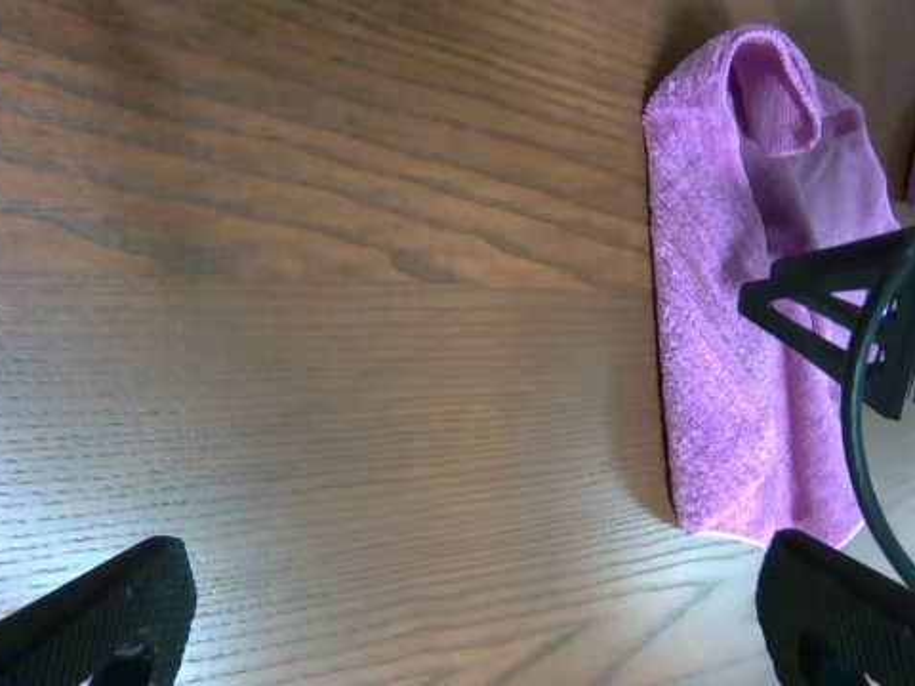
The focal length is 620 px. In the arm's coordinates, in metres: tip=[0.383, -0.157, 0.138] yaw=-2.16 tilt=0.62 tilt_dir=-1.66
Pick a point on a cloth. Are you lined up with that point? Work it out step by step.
Cloth: at (767, 172)
Spot straight below the gripper: (241, 377)
Gap right in the picture ≈ 0.266 m
Gap up in the picture ≈ 0.085 m
Picture right, in the arm's axes = (cos(yaw), sin(yaw)) = (cos(-2.16), sin(-2.16)) = (-0.556, -0.831)
Picture up, in the arm's axes = (-sin(yaw), cos(yaw)) = (0.831, -0.556)
Move = gap right · picture right + gap up · picture up = 0.266 · (-0.556, -0.831) + 0.085 · (0.831, -0.556) = (-0.077, -0.268) m
Goal = tip + move = (0.383, -0.157) + (-0.077, -0.268) = (0.306, -0.425) m
Length of the move = √((-0.077)² + (-0.268)²) = 0.279 m
Lined up (within 0.02 m)? 0.279 ≥ 0.02, so no
